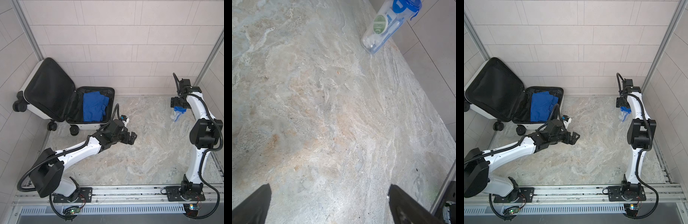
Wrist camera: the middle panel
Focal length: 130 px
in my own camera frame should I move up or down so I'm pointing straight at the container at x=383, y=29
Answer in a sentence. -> Per the wrist feed, pointing the jaws at the container at x=383, y=29 needs a move up.
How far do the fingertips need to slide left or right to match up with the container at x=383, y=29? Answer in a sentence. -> Laterally, the container at x=383, y=29 lies away from the gripper tips by 6.0 in right.
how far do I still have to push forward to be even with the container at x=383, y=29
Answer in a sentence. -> Moving straight along its axis, the tool tip reaches the level of the container at x=383, y=29 after 13.7 in.
